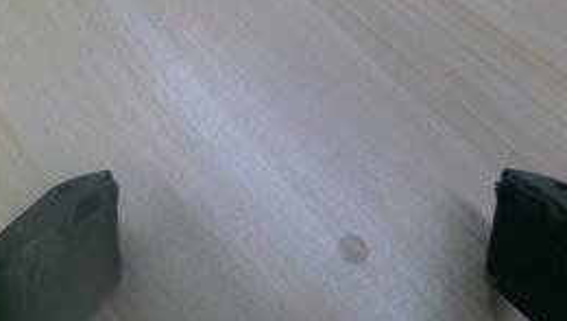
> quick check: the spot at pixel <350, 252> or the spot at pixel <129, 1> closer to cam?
the spot at pixel <350, 252>
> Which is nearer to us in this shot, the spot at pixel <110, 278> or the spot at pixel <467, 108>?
the spot at pixel <110, 278>
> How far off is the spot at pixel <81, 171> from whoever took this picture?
~110 mm
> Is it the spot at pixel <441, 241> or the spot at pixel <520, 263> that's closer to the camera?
the spot at pixel <520, 263>
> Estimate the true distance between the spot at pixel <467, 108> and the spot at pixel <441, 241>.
~35 mm
